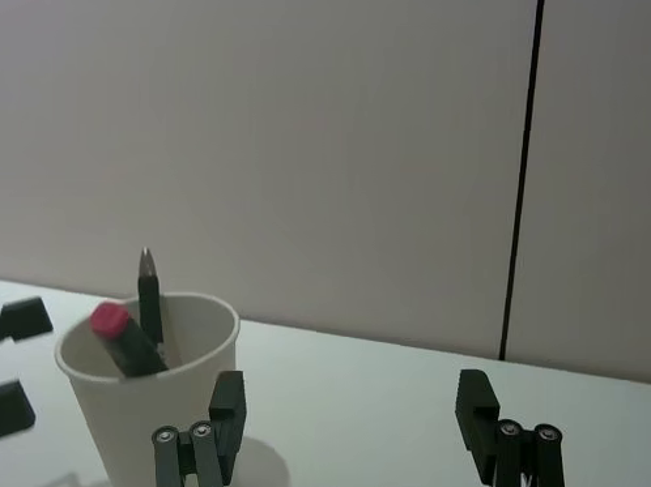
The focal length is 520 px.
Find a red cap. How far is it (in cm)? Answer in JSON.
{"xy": [109, 319], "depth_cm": 19.5}
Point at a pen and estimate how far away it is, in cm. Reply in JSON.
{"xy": [135, 354], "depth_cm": 21.0}
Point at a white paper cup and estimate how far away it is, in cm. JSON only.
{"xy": [123, 410], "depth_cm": 22.4}
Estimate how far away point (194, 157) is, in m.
0.47
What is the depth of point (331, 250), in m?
0.45
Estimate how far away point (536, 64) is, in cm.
34.2
